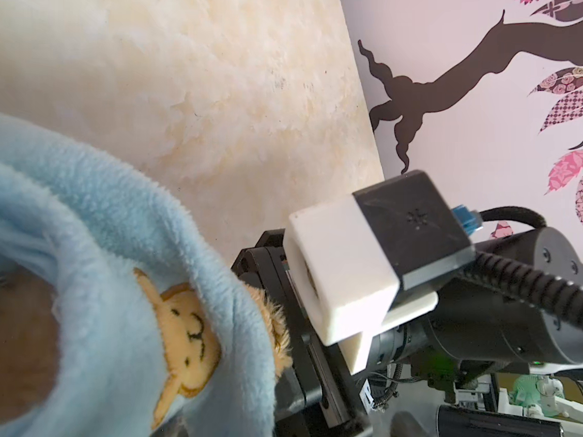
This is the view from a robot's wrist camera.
> Pixel 379,201 or pixel 196,164: which one is nearer the camera?
Pixel 379,201 is nearer.
> How far away from the viewer does pixel 220,145 sit?
0.325 m.
> Would you say pixel 571,157 or pixel 430,331 is farther from the camera?
Pixel 571,157 lies farther out.
> Give the depth of pixel 434,268 relative to the camera.
Depth: 0.090 m.
> How much is the distance from pixel 571,157 to pixel 430,331?
I get 0.565 m.
> camera to pixel 389,299 distance pls
Its depth is about 0.092 m.
